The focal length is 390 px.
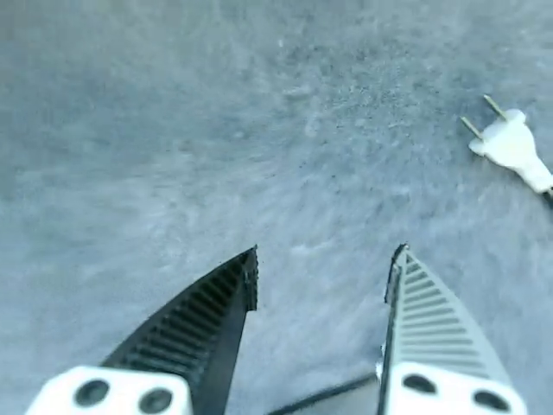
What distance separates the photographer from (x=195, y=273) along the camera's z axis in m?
0.22

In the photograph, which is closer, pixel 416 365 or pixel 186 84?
pixel 416 365

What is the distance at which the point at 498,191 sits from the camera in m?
0.19

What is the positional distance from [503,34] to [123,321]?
0.820 ft

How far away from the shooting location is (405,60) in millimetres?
178

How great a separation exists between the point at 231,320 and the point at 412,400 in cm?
5.1

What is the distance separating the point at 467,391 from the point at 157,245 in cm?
18.1

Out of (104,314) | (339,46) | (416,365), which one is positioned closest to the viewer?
(416,365)

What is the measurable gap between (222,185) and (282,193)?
0.03 meters

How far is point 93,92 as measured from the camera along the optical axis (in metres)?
0.20

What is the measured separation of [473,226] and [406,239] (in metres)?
0.03

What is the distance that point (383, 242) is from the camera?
206 mm

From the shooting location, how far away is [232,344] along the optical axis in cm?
10.7

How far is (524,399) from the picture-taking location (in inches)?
8.95

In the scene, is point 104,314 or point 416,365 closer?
point 416,365

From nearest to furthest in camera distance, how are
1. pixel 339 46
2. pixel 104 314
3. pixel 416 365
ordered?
pixel 416 365 → pixel 339 46 → pixel 104 314

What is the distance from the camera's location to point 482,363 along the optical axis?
0.262ft

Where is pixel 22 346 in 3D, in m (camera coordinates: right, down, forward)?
(-0.167, 0.090, 0.257)

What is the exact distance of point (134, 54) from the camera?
0.624 ft

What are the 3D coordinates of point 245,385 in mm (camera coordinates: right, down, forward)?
(-19, 109, 242)

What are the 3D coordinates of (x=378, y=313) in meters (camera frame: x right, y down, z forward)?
(0.058, 0.058, 0.220)

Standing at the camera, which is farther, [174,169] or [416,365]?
[174,169]

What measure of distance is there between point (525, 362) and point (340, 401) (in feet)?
0.35
